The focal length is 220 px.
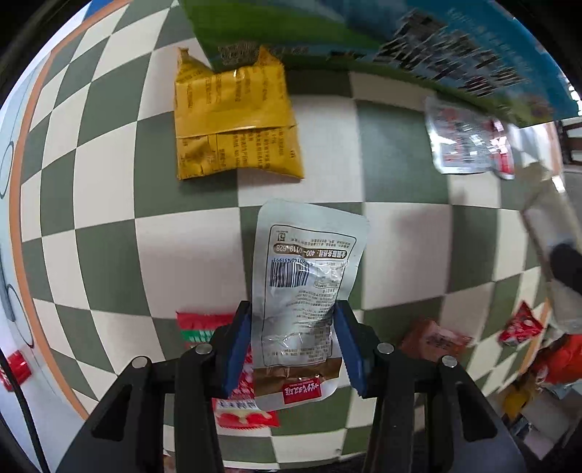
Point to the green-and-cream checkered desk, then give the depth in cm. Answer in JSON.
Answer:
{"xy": [182, 255], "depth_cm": 12.2}

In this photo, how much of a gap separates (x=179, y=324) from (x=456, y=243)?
200 mm

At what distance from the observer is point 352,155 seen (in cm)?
11.8

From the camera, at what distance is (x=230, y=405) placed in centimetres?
14.3

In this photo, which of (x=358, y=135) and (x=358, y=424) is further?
(x=358, y=424)

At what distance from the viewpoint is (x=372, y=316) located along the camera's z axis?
134mm

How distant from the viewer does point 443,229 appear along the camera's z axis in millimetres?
128

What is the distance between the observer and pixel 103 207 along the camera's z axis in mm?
114

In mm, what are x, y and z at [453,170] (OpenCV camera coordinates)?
(115, -54, 122)

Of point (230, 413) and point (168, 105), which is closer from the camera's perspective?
point (168, 105)

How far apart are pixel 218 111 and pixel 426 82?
0.143 meters

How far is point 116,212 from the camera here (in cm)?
11.5

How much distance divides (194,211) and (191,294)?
2.00 inches

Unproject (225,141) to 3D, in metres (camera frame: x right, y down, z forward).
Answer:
(-0.032, -0.050, 0.096)

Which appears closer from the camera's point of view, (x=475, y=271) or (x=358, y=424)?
(x=475, y=271)

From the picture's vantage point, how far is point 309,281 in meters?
0.115

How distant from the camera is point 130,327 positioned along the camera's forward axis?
5.05 inches

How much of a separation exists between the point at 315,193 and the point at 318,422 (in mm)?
194
